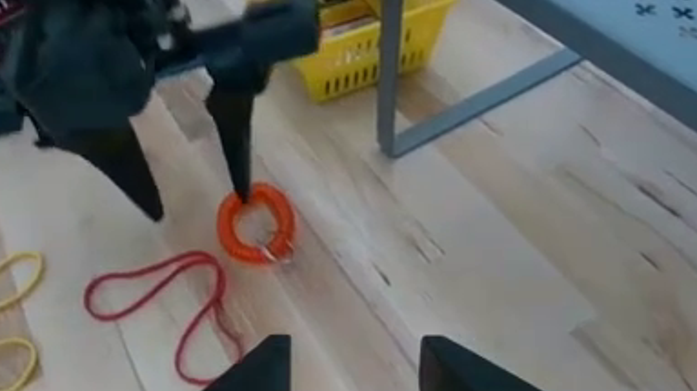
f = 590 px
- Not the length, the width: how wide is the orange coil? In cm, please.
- 4.5 cm
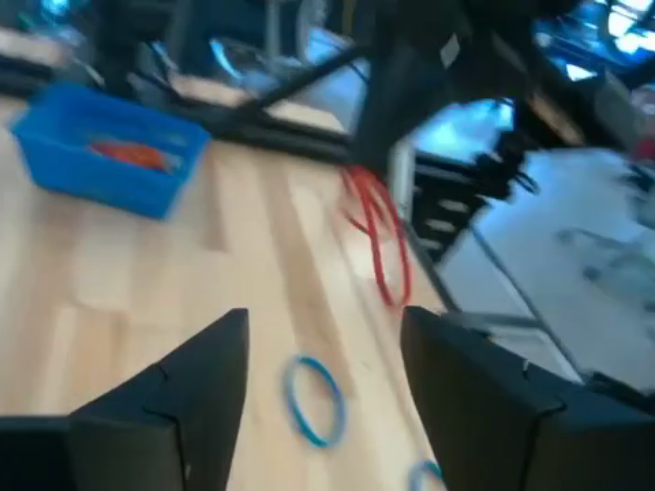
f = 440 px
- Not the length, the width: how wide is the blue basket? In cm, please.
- 15.2 cm
